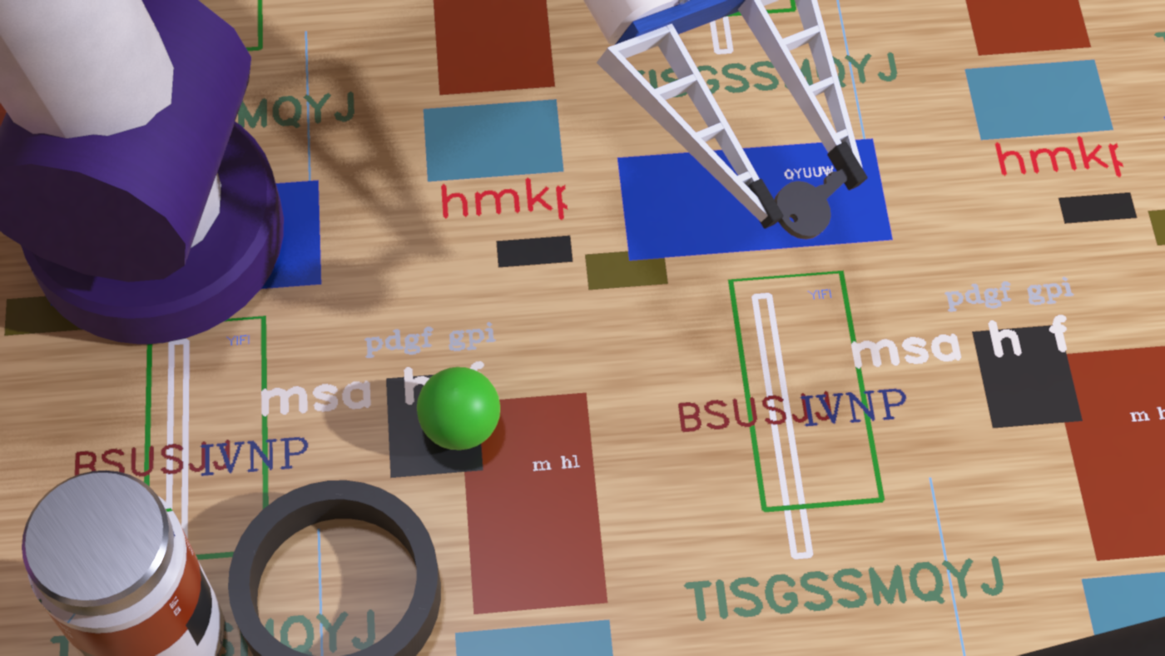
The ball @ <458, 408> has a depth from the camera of eighty-seven centimetres.
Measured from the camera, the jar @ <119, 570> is seventy-four centimetres away.
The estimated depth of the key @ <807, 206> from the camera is eighty-one centimetres.
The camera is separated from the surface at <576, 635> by eighty-six centimetres.
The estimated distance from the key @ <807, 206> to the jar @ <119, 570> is thirty-two centimetres.
